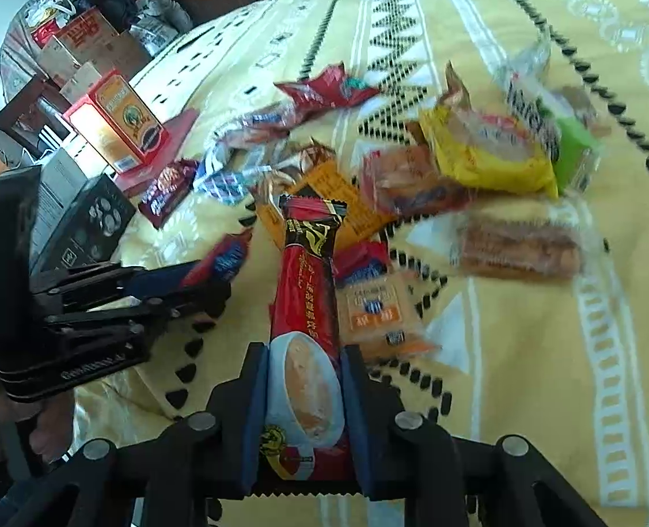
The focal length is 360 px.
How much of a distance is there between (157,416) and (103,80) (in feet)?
1.416

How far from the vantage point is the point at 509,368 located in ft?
0.448

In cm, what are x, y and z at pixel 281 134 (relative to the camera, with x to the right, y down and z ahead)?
(-4.4, -13.8, 35.8)

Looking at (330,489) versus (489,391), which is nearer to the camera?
(330,489)

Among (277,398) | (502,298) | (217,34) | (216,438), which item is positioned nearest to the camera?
(216,438)

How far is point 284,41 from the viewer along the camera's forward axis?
557 millimetres

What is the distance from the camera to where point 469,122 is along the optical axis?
198mm

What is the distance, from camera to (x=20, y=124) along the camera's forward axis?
48.66 inches

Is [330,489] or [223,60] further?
[223,60]

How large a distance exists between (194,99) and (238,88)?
0.367ft

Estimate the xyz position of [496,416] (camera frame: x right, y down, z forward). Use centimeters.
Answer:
(7.3, 6.3, 12.5)

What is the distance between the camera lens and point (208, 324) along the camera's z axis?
0.228 meters

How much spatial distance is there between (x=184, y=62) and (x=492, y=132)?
916 mm

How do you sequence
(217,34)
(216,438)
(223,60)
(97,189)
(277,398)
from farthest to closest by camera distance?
(217,34) > (223,60) > (97,189) > (277,398) > (216,438)

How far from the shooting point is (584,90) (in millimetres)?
212

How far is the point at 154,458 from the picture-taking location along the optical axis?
0.192 feet

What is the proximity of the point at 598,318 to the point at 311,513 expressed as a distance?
168 mm

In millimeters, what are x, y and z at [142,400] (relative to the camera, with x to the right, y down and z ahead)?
(-129, 98, 215)

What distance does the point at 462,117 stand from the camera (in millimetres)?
201

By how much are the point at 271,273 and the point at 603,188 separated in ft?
0.769

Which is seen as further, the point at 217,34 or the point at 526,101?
the point at 217,34

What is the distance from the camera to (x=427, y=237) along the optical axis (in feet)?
0.681

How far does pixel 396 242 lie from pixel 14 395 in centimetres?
22.5
